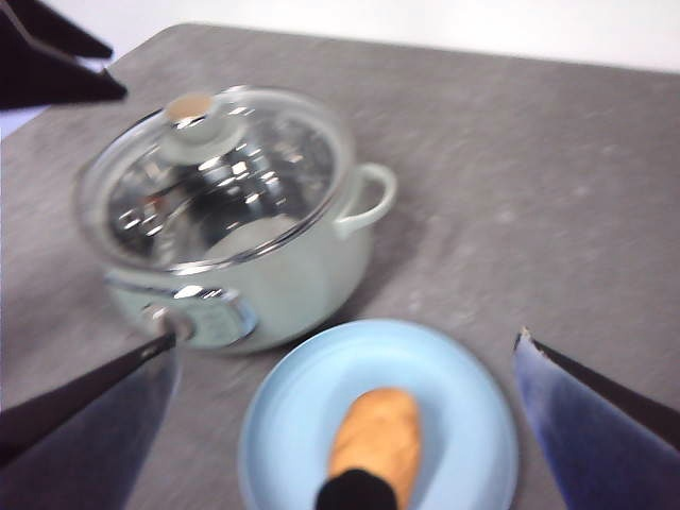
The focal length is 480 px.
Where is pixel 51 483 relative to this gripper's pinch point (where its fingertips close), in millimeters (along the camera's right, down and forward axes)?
(-50, 13, -53)

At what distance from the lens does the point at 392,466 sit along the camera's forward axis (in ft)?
1.014

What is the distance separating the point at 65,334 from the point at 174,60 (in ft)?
1.913

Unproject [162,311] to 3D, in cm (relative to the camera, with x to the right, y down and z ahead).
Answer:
(-14.0, 4.4, 35.9)

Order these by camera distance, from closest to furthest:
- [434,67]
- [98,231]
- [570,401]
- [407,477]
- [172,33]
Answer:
[570,401] < [407,477] < [98,231] < [434,67] < [172,33]

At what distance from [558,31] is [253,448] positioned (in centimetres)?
65.7

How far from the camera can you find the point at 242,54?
849 mm

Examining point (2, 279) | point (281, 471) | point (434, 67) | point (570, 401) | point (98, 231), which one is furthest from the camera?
point (434, 67)

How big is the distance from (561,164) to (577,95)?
0.477 feet

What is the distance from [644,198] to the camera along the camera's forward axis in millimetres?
499

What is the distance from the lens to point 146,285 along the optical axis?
35.4 cm

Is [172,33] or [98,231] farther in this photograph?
[172,33]

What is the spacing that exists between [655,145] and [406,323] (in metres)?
0.375

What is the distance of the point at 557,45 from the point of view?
26.87 inches

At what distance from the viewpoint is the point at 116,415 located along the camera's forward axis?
0.323 ft

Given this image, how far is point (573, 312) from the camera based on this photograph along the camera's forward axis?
42.5cm

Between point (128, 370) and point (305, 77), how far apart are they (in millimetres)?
730

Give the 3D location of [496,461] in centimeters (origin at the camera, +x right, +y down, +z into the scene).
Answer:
(10.7, 15.0, 34.7)

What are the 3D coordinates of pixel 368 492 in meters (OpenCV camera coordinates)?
(0.012, 0.148, 0.299)

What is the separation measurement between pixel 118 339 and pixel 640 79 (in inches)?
27.84

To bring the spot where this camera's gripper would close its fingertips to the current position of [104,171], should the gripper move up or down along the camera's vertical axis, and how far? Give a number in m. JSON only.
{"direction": "up", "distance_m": 0.099}

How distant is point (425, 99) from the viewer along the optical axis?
676 mm

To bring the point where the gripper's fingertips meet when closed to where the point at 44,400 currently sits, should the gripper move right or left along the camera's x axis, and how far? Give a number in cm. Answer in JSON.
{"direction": "left", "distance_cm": 5.7}

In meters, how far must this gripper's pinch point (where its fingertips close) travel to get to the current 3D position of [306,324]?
0.282

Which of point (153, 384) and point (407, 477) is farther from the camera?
point (407, 477)

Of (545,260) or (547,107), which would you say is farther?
(547,107)

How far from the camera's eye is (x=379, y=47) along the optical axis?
80.2 cm
